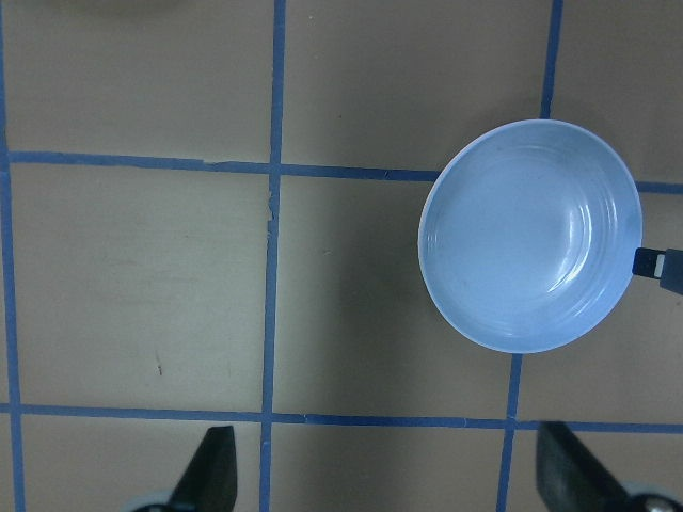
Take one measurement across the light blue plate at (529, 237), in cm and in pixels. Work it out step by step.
True size: about 20.5 cm
Edges: (498, 349), (560, 121)
Size in pixels = sqrt((560 - 498)^2 + (349 - 121)^2) = 236 px
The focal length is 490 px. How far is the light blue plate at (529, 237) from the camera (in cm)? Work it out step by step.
Depth = focal length * true size / size in pixels = 490 * 20.5 / 236 = 42.6 cm
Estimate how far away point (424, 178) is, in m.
0.456
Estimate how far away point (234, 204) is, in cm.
45.3
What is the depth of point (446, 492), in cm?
50.4
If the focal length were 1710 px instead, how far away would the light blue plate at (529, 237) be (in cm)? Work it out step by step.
Depth = focal length * true size / size in pixels = 1710 * 20.5 / 236 = 148.5 cm
